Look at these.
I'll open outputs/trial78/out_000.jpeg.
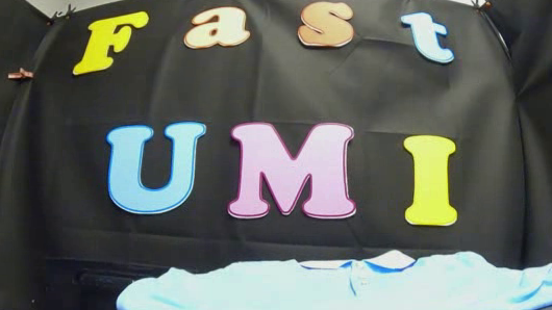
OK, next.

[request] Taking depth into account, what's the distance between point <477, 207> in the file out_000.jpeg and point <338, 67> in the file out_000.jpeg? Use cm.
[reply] 66 cm
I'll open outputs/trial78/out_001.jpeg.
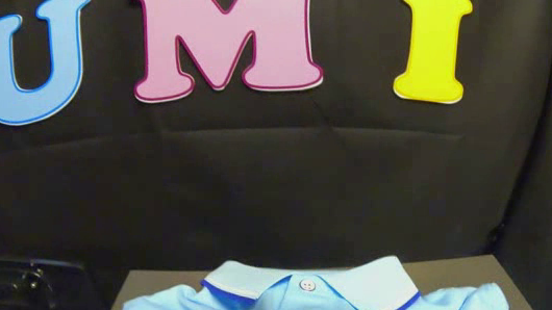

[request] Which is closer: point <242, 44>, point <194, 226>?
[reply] point <242, 44>
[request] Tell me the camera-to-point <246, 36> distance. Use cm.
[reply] 60 cm
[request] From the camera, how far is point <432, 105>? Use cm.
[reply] 66 cm
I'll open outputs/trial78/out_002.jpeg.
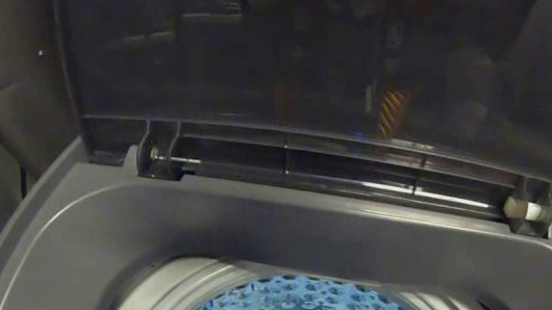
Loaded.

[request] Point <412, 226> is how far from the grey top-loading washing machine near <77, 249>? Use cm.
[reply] 19 cm
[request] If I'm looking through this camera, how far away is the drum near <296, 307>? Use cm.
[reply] 18 cm
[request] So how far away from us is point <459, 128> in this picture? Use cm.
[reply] 17 cm
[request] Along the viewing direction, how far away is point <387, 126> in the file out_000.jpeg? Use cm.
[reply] 99 cm
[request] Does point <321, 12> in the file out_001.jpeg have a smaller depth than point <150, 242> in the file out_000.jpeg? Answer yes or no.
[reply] yes
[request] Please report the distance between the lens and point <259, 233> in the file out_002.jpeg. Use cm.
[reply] 19 cm
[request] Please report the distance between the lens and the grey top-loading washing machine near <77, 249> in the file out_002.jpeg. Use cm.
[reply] 17 cm
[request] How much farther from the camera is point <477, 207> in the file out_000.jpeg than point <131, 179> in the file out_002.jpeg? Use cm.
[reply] 68 cm
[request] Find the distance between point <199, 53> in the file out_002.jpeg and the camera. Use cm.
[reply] 17 cm
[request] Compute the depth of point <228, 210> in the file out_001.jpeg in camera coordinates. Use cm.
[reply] 72 cm
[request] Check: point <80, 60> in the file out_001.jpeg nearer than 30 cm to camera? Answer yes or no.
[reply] no
